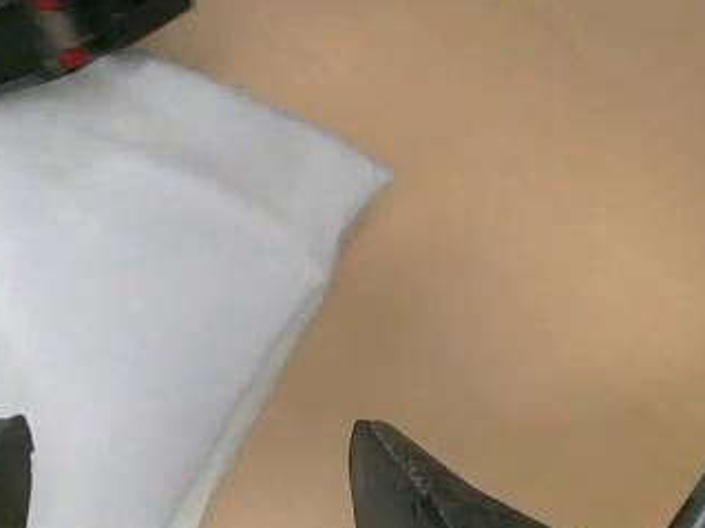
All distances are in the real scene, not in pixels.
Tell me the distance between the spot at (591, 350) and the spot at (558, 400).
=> approx 2.7 centimetres
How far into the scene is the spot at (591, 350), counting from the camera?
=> It's about 36.0 centimetres away.
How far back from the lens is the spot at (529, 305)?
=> That's 35.5 centimetres.
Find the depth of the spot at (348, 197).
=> It's roughly 33.3 centimetres from the lens.
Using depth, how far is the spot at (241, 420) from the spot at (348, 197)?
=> That's roughly 9.4 centimetres.
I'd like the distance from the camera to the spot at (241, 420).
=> Close to 29.7 centimetres.
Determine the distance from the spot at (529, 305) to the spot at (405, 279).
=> roughly 5.3 centimetres
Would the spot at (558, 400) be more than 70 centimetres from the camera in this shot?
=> nope
